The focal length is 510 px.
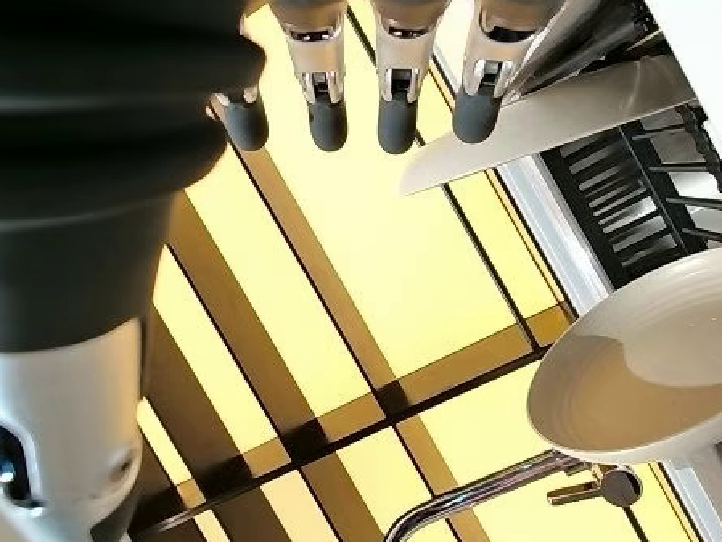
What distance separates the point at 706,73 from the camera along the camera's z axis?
10.1cm

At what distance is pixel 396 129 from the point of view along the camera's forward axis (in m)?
0.184

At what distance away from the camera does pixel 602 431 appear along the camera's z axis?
324 millimetres

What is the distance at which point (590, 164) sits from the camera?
495 mm

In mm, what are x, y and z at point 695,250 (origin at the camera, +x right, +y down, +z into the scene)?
(298, -19, 479)

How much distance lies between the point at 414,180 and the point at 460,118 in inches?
4.19

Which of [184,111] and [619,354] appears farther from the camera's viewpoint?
[619,354]

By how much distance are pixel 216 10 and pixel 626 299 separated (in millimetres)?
424

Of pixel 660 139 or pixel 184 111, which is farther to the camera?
pixel 660 139

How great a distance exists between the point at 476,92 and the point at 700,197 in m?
0.379

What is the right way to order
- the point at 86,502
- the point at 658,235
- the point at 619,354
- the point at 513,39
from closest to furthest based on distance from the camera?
the point at 86,502 < the point at 513,39 < the point at 619,354 < the point at 658,235

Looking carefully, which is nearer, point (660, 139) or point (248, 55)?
point (248, 55)

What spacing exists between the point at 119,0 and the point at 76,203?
19 mm

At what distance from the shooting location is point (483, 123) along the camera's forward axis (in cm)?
15.9

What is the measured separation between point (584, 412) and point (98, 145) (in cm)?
36.4

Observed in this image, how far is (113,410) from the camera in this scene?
6.6cm

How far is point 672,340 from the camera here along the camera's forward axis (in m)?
0.363

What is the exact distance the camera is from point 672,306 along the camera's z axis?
0.386 m

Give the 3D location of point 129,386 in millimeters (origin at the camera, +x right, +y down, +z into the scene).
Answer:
(-32, 16, 67)

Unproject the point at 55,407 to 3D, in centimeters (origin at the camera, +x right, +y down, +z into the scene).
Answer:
(-3.7, 1.7, 6.0)

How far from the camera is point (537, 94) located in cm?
23.4

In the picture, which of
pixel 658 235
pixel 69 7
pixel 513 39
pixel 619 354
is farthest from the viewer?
pixel 658 235

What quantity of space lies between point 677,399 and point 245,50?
0.342 meters
